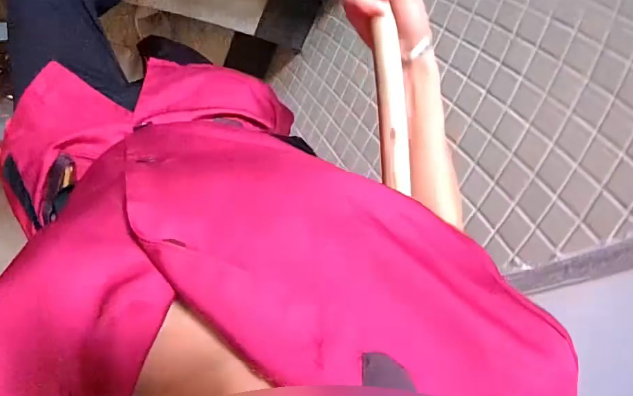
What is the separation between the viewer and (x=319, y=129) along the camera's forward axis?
102.0cm

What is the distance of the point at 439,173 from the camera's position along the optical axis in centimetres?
40.2

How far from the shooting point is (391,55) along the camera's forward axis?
0.345 m

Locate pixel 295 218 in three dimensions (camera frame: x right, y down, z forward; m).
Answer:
(-0.011, 0.011, 0.220)

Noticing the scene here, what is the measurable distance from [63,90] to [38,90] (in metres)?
0.036

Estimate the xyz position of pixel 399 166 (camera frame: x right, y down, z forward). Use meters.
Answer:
(0.071, -0.025, 0.352)

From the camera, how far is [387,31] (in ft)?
1.129

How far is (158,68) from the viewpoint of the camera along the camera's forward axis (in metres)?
0.494

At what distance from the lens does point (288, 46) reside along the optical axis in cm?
117.3

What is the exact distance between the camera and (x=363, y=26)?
0.355m

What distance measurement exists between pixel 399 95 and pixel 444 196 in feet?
0.383

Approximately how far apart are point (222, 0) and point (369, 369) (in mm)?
970

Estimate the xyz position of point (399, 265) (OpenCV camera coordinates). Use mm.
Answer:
(43, 34, 211)

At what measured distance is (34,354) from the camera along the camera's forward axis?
0.532 ft

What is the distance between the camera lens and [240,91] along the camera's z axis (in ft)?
1.626
